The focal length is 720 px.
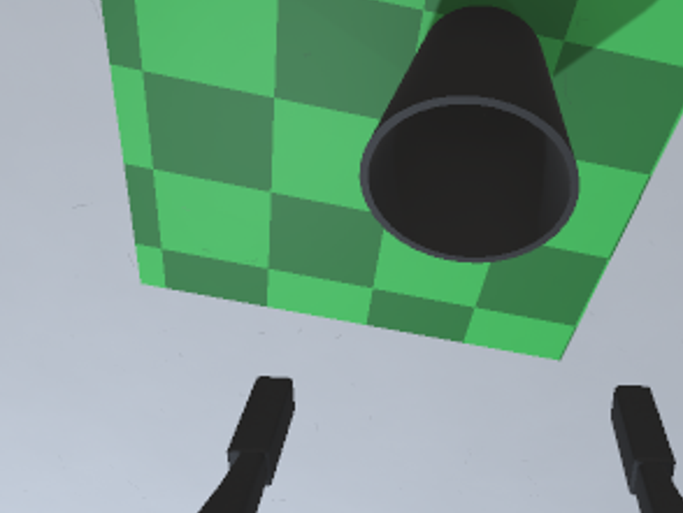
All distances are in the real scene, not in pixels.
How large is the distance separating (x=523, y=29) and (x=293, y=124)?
0.121 meters

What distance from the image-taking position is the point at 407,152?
280mm

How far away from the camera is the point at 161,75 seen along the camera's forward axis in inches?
13.29

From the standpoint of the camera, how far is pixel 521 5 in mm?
273

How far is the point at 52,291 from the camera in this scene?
476mm

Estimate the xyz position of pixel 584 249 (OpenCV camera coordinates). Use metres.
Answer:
(0.127, -0.003, 0.364)

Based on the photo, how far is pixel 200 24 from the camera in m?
0.313

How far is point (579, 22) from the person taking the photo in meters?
0.273

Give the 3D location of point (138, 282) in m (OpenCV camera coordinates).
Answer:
(-0.116, 0.013, 0.454)

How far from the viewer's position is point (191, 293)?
45.3 cm

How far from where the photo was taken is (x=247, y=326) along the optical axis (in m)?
0.467
